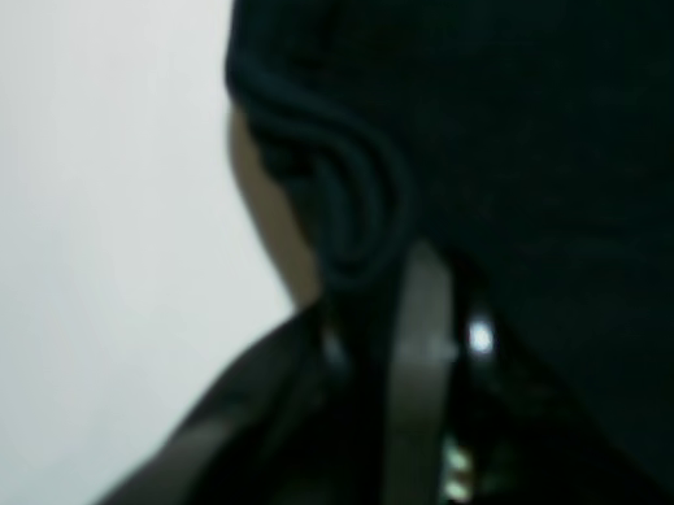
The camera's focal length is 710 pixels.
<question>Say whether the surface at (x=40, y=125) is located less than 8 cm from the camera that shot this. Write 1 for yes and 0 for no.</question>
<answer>0</answer>
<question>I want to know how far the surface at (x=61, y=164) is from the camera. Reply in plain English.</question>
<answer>The distance from the camera to the surface at (x=61, y=164) is 16.2 cm.</answer>
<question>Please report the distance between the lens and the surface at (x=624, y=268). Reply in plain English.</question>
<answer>The surface at (x=624, y=268) is at a depth of 14.3 cm.</answer>
